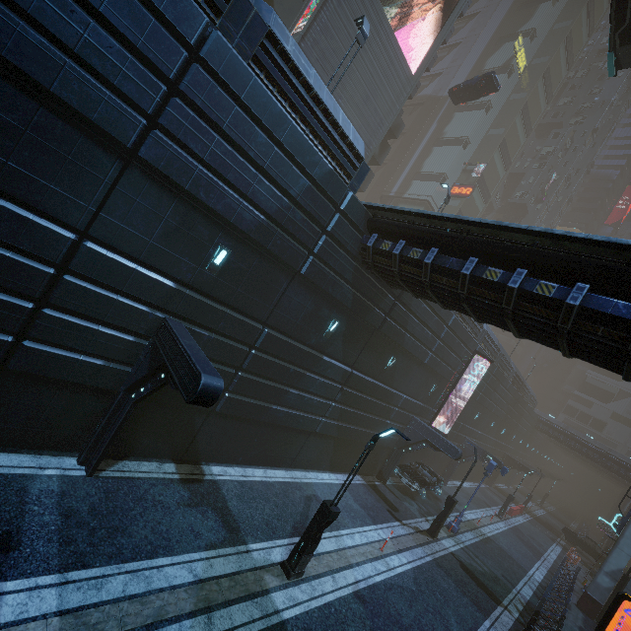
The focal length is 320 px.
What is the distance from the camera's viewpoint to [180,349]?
786cm

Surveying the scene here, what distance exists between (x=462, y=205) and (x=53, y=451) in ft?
165

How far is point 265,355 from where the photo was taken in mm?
12164

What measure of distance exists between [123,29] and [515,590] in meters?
28.7

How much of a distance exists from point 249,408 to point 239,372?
1822 mm

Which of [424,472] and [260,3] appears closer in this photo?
[260,3]

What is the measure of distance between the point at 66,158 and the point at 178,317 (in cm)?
470

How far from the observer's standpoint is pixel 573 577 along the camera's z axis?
2273 cm

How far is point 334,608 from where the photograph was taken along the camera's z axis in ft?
31.6

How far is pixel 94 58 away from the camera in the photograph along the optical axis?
6527 millimetres

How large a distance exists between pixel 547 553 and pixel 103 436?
37.7 meters

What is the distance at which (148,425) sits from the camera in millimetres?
10500

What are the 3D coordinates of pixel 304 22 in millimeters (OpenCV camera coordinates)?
(-1307, -33817, 36375)

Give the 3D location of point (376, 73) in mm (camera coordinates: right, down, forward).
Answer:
(4402, -17573, 22906)

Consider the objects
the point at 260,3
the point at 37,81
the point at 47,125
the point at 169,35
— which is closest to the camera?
the point at 37,81

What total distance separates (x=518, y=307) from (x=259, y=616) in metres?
10.5

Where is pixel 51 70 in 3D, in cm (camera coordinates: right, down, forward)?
(-522, -485, 625)

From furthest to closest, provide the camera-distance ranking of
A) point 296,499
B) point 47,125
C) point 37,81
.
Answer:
point 296,499
point 47,125
point 37,81

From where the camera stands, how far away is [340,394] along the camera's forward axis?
15.8 meters

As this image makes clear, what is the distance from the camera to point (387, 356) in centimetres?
1747

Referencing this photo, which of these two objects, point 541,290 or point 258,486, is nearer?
point 541,290

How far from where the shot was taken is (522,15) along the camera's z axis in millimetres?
46875

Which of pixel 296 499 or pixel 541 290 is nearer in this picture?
pixel 541 290
